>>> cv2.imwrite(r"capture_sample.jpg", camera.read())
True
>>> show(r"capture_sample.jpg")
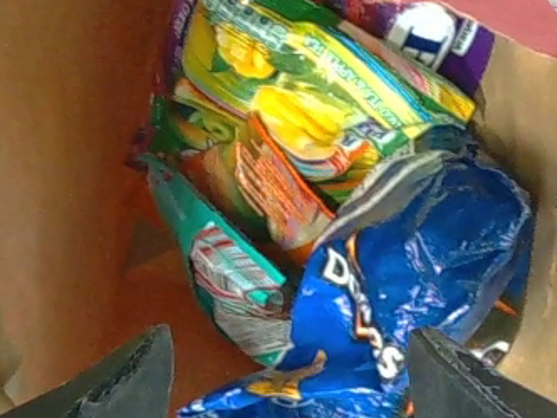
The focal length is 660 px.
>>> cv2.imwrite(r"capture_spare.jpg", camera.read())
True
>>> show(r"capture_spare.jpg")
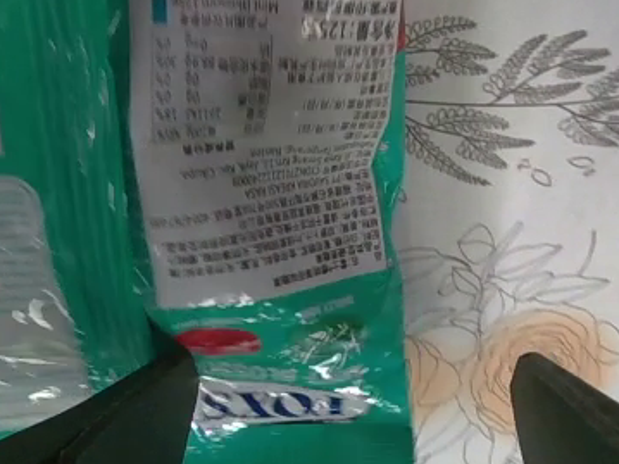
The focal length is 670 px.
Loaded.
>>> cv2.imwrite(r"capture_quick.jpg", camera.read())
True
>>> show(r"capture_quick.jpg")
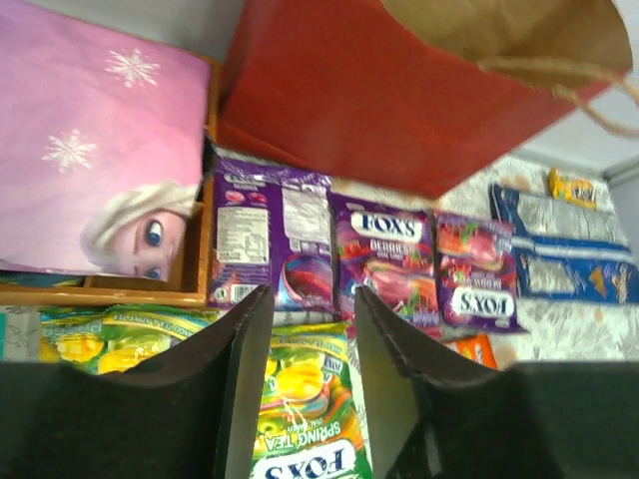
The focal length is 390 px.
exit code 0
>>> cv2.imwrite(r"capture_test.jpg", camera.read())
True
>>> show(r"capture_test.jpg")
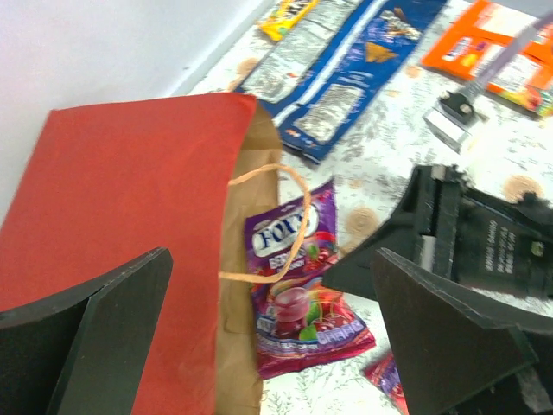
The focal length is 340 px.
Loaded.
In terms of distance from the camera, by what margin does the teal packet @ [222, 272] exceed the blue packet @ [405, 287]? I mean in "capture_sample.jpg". 11.0 centimeters
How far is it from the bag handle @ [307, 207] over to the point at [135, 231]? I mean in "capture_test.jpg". 15.0 centimeters
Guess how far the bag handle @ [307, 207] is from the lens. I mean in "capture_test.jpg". 31.0 centimeters
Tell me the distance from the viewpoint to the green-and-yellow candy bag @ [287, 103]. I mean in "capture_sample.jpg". 32.0 centimeters
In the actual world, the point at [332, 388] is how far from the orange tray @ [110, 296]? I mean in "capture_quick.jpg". 21.2 centimeters
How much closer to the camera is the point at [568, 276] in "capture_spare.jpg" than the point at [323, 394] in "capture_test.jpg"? 17.4 centimeters
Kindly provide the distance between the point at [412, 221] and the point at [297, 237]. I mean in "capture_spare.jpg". 3.6 centimeters
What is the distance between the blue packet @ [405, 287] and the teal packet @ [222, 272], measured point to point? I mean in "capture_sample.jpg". 13.0 centimeters
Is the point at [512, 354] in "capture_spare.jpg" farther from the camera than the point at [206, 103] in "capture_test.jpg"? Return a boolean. false
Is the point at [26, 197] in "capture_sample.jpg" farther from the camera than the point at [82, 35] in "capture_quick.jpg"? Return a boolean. false
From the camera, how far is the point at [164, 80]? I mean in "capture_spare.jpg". 11.5 centimeters
